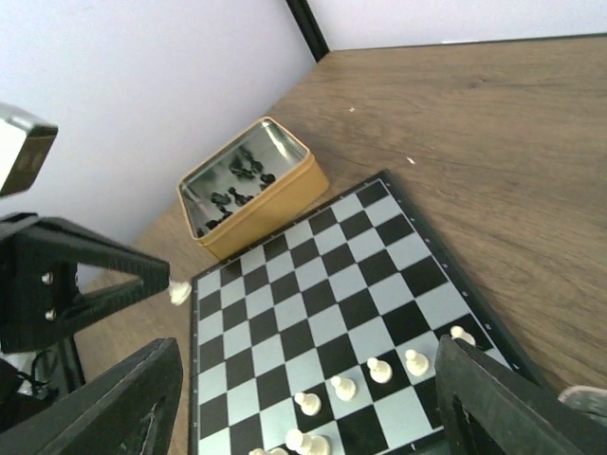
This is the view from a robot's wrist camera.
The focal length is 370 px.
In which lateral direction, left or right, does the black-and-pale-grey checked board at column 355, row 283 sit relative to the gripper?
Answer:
Pretty sure it's right.
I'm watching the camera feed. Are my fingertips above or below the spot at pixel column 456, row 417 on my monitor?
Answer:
In the image, the fingertips are above the spot at pixel column 456, row 417.
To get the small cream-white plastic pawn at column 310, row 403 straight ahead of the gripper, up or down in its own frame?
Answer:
In the gripper's own frame, the vertical direction toward the small cream-white plastic pawn at column 310, row 403 is down.
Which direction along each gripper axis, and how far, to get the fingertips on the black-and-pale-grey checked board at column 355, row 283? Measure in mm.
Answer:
You'd move 45 millimetres to the right, 122 millimetres down and 220 millimetres forward.
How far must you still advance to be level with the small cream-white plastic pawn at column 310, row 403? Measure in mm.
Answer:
Around 128 millimetres to go.
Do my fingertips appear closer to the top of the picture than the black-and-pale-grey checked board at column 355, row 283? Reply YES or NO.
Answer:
NO.
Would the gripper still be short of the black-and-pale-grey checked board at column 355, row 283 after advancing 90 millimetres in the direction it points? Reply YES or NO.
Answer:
YES
